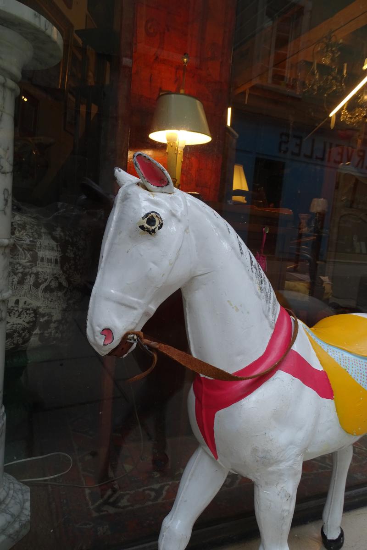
How far does the leather bridle at column 187, row 357 sit from the table lamp at column 179, row 125 in inches? Answer in JSON. -> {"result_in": 32.1}
the table lamp at column 179, row 125 further from lens than the spot at pixel column 39, row 239
Answer in JSON. -> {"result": true}
Give me the range from the camera to the leather bridle at column 187, row 357. Give it in inches. Answer in JSON. -> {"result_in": 29.4}
Tell me the distance from the viewpoint to the spot at pixel column 215, row 266. Give it in inches. Answer in JSON. -> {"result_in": 29.3}
How far does the camera sit from the spot at pixel column 314, row 191 in inches? Answer in JSON. -> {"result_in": 76.1}
How far does the spot at pixel column 188, row 266 lie from the point of view of this shot in inches? Answer in JSON. -> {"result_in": 28.5}
Kindly provide the distance between the spot at pixel column 215, row 266 and the spot at pixel column 188, row 266. Give it in inches. Answer in JSON. -> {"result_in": 1.8}
If you measured straight from the spot at pixel column 314, row 191 to the spot at pixel column 39, row 239 with a ruler, what would you get in inches? Answer in JSON. -> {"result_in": 48.4}
